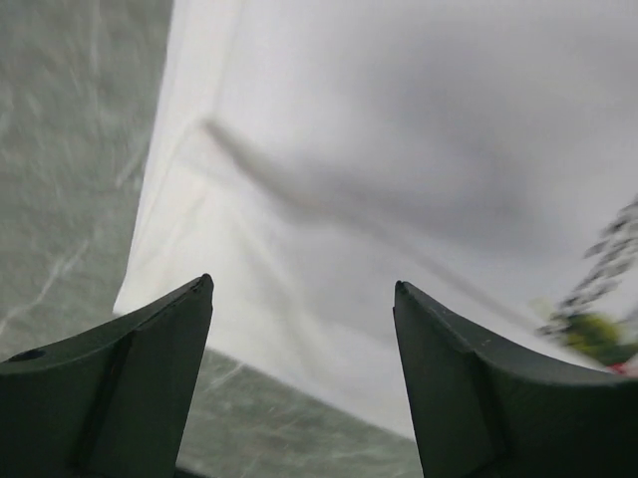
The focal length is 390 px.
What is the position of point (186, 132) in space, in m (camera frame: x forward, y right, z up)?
(0.202, -0.068, 0.057)

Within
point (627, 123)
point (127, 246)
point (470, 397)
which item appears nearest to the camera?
point (470, 397)

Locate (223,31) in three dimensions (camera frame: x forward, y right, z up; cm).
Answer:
(17.8, -4.3, 9.7)

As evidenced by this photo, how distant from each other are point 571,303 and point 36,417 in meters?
0.251

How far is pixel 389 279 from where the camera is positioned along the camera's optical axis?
0.752 ft

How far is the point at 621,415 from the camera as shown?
0.138ft

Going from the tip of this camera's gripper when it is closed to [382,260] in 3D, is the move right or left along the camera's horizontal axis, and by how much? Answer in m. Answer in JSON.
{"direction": "right", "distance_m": 0.043}

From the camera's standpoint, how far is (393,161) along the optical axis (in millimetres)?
197

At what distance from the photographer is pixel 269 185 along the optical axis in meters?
0.211

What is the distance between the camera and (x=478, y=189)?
0.652 feet

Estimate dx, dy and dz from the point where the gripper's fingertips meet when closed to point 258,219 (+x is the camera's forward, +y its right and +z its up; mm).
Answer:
(72, -27, 30)

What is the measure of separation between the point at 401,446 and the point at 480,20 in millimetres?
286

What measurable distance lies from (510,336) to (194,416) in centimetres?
24.3

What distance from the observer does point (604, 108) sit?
175 millimetres

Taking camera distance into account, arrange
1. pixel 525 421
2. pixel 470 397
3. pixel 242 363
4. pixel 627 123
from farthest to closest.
pixel 242 363 > pixel 627 123 > pixel 470 397 > pixel 525 421

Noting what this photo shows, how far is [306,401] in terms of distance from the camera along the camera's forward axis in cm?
28.7

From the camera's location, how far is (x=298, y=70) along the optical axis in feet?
0.599

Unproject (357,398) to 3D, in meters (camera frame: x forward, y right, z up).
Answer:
(0.279, 0.029, -0.113)

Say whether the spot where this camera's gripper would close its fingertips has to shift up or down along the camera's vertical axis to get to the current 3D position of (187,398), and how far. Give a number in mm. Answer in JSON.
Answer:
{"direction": "down", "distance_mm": 33}

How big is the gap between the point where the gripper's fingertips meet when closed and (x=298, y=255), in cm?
8.0

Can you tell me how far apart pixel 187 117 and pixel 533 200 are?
0.182 m

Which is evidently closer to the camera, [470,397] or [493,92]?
[470,397]

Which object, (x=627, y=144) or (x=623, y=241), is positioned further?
(x=623, y=241)

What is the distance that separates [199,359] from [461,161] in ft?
0.492

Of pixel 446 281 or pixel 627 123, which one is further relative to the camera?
pixel 446 281

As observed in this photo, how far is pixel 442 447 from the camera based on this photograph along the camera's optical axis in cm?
9.2

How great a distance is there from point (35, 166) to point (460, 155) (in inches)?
9.22
